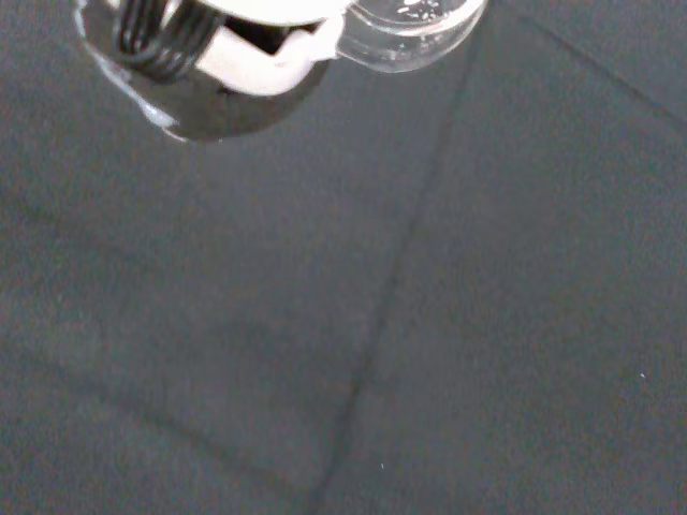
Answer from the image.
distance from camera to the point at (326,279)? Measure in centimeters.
35.6 cm

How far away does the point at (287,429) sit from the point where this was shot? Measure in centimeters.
31.3 cm

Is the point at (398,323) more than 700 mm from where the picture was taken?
no

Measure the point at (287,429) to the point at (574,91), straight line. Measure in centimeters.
36.5 cm

